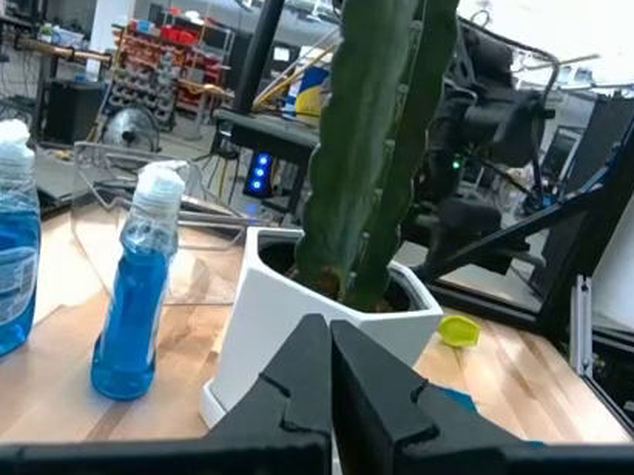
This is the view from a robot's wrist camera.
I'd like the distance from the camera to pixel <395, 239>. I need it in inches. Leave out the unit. 12.1
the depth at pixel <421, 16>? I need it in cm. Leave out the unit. 26.6
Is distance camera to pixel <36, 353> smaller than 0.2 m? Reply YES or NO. NO.
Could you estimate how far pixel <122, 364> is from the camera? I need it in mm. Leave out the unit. 343
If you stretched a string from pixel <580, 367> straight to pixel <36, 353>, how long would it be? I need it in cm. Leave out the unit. 72.5
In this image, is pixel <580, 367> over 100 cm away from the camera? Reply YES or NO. NO.
